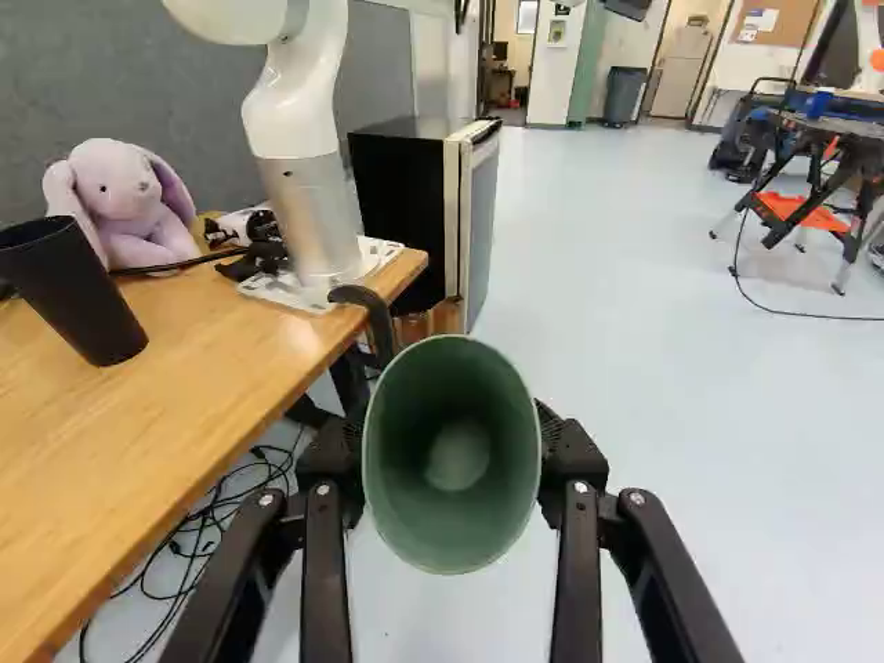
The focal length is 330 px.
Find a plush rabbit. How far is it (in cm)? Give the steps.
Location: (130, 203)
Opposite edges: (112, 140), (126, 267)
Size in pixels = √((126 − 112)² + (267 − 140)²) = 128 px
True size ≈ 19.4 cm
Distance = focal length × true size / size in pixels = 330 × 19.4 / 128 = 50.0 cm
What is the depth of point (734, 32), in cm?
524.3
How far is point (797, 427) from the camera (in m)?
1.19
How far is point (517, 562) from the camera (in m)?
0.86
